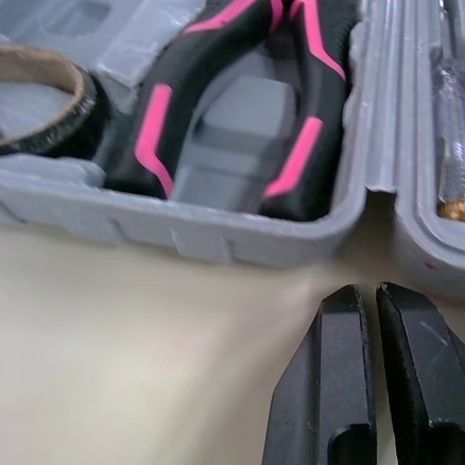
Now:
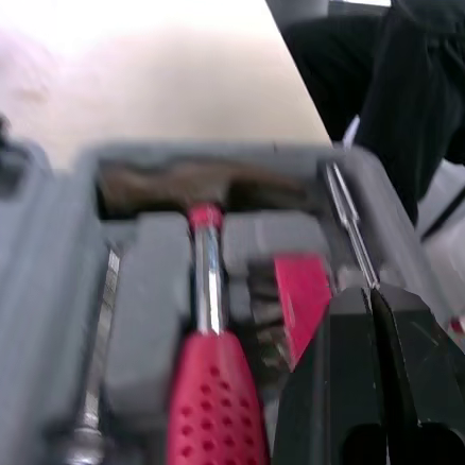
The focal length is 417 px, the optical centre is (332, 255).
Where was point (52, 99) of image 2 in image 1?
out of view
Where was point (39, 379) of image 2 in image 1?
[425, 22]
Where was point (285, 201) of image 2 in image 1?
out of view
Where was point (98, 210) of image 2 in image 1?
out of view
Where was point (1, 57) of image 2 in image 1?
out of view
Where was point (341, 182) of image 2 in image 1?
out of view
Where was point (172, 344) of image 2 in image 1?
out of view
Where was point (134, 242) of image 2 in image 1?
out of view
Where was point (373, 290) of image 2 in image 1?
on the gripper
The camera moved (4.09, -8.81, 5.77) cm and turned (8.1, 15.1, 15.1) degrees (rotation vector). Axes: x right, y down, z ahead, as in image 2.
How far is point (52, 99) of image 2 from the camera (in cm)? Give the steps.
Same point in image 1: out of view, so can't triangulate
Depth by eye ≈ 19.9 cm
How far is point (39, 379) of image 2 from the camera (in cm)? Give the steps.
Same point in image 1: (425, 22)
Lens distortion: too large to triangulate
Depth by eye ≈ 9.4 cm
